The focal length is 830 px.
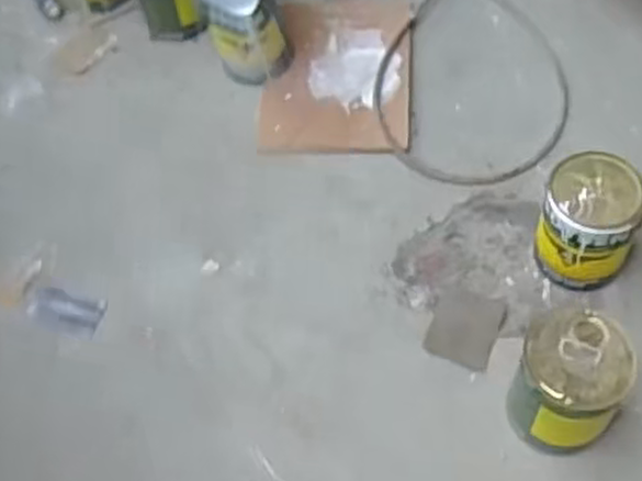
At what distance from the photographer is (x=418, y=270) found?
1.473 metres

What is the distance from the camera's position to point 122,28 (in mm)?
1801

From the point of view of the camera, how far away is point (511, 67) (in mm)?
1705

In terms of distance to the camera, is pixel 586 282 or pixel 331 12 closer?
pixel 586 282

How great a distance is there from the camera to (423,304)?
1.443 meters

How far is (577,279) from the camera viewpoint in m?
1.411

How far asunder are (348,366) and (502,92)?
656 millimetres

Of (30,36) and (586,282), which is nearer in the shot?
(586,282)

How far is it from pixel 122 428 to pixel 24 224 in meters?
0.450

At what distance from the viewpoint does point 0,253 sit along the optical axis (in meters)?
1.540

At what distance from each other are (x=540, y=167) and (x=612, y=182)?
266 mm

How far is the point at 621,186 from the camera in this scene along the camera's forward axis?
130.9 cm

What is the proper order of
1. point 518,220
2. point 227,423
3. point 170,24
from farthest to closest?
point 170,24, point 518,220, point 227,423

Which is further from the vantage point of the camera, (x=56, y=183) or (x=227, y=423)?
(x=56, y=183)

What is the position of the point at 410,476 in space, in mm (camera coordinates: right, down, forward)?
(141, 368, 1308)

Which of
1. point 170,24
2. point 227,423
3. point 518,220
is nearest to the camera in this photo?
point 227,423

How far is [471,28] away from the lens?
1752 millimetres

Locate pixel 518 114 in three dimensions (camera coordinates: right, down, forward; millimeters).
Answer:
(391, -249, 1640)

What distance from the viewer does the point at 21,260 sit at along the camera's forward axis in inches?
60.58

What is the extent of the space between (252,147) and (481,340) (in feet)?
1.914

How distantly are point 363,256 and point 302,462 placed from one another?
37.7 centimetres

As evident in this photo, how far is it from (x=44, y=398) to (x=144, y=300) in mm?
234

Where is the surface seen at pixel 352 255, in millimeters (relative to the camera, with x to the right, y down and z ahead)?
(57, 27, 1502)
